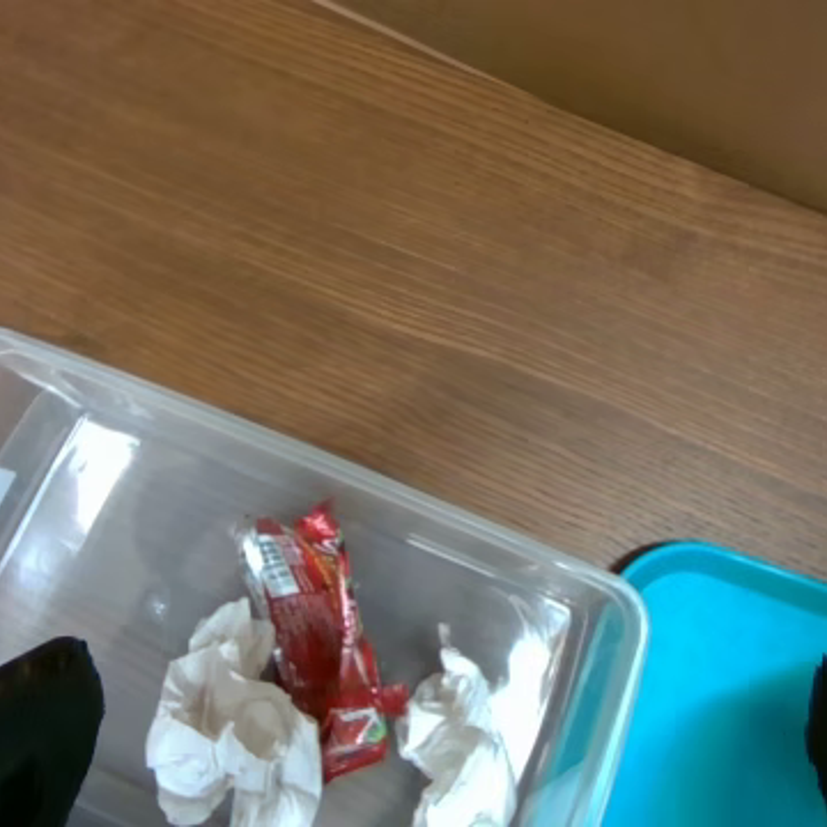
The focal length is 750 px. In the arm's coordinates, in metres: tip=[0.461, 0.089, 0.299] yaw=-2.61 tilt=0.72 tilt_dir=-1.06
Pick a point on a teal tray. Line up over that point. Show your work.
Teal tray: at (747, 621)
Going straight down, the gripper lands at: (439, 632)
Error right in the image ≈ 0.161 m
Error up in the image ≈ 0.006 m
Image right, in the arm's axes = (cos(yaw), sin(yaw)) = (cos(-2.61), sin(-2.61)) = (-0.862, -0.507)
Image up, in the arm's axes = (-sin(yaw), cos(yaw)) = (0.507, -0.862)
Move = error right * image right + error up * image up = 0.161 * (-0.862, -0.507) + 0.006 * (0.507, -0.862) = (-0.136, -0.087) m
Target = tip + move = (0.461, 0.089) + (-0.136, -0.087) = (0.325, 0.002) m
Length of the move = sqrt((-0.136)^2 + (-0.087)^2) = 0.161 m
Lined up before moving (within 0.02 m)? 0.161 >= 0.02, so no
